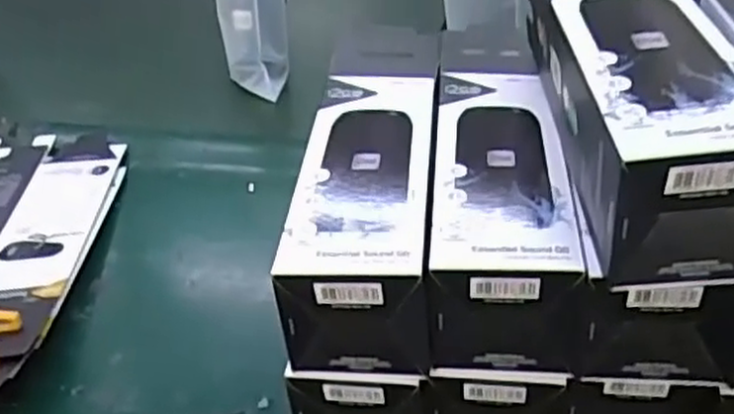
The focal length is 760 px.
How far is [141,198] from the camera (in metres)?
0.680

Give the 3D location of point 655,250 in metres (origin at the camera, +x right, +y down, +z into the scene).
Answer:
(0.127, 0.019, 0.336)

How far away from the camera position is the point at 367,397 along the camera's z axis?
41.9 cm

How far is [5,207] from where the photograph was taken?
2.151ft

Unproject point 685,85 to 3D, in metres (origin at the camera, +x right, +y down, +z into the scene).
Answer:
(0.141, -0.054, 0.338)

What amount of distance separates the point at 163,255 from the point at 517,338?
0.342 m

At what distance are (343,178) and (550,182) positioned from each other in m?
0.113

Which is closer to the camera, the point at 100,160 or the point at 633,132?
the point at 633,132

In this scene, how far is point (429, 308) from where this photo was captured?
0.386m

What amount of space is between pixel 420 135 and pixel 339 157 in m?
0.053

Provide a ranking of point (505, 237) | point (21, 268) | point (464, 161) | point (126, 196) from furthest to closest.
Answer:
point (126, 196), point (21, 268), point (464, 161), point (505, 237)

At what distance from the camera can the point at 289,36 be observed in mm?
853

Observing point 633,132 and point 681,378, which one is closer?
point 633,132

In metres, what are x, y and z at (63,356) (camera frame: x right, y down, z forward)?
(-0.214, 0.105, 0.538)

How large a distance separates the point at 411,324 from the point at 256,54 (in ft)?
1.685

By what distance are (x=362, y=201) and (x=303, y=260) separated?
0.053 meters

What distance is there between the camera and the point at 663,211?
0.324m

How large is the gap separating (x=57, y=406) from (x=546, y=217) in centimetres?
33.8

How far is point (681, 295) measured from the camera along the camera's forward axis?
0.364 metres

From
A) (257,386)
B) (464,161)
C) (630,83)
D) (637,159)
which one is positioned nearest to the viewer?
(637,159)

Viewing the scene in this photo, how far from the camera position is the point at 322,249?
380 millimetres

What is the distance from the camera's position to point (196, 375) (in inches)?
20.26

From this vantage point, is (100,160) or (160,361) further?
(100,160)
